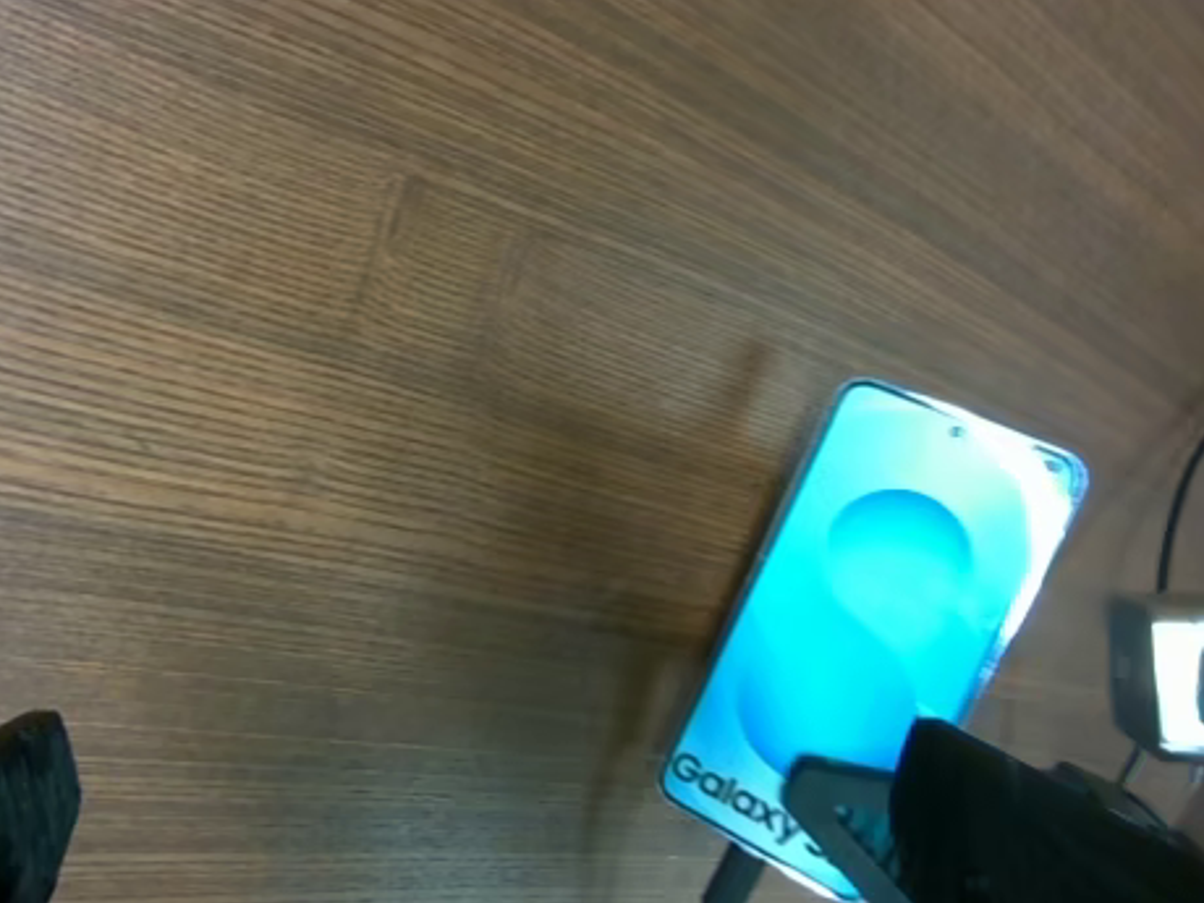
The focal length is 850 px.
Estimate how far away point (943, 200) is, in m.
0.295
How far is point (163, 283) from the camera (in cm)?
19.2
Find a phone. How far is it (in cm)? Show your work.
Location: (925, 514)
Edge pixels: (752, 851), (977, 416)
Apparent size = sqrt((977 - 752)**2 + (851 - 416)**2) = 490 px
Actual size ~ 14.2 cm
Depth = focal length * actual size / apparent size = 850 * 14.2 / 490 = 24.6 cm
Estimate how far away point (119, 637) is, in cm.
20.2
